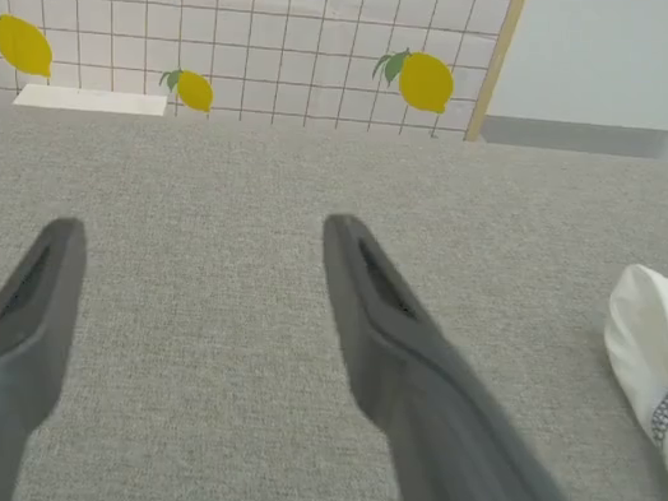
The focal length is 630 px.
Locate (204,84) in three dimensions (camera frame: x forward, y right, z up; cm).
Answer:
(90.9, -19.0, 24.9)

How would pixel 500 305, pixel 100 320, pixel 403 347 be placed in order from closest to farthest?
pixel 403 347 < pixel 100 320 < pixel 500 305

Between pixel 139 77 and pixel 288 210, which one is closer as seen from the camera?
pixel 288 210

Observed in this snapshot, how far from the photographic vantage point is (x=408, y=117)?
3.245ft

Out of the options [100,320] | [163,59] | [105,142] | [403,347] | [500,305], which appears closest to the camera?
[403,347]

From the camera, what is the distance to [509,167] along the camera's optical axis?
42.7 centimetres

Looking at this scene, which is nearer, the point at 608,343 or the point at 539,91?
the point at 608,343

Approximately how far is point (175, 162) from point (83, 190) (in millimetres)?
64

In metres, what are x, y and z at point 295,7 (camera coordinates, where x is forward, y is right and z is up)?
(0.857, -0.051, 0.339)

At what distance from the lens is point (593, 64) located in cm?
117.8

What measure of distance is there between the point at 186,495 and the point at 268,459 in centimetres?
3.1

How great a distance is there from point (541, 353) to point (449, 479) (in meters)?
0.22

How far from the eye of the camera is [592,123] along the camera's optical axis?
1.25m

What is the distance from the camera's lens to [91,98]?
2.852 ft

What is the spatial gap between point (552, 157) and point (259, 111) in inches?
22.44

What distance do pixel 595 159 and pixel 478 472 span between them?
0.41 m

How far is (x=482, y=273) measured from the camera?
32.7 cm

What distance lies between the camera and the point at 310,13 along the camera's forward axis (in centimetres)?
86.5

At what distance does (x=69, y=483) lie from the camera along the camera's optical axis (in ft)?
0.64

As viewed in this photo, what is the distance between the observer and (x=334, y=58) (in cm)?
91.3

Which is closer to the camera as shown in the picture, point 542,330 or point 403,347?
point 403,347

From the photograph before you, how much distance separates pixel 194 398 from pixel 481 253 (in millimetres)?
171

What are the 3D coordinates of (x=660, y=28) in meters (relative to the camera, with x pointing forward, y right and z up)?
(1.154, 0.534, 0.373)
